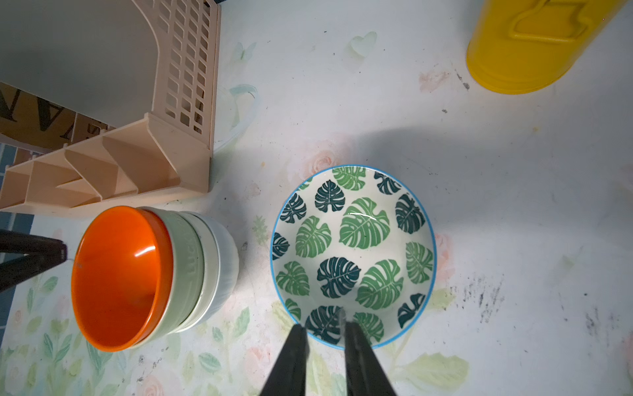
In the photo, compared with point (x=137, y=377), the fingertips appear higher.
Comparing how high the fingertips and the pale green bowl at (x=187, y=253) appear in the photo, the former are lower.
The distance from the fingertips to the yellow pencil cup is 0.251 m.
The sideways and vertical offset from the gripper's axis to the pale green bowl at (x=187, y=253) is 0.120 m left and 0.037 m down.
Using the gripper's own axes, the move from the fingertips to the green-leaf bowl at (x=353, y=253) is 0.031 m right, 0.045 m down and 0.108 m forward.
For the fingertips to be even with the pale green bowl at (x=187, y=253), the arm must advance 0.096 m.
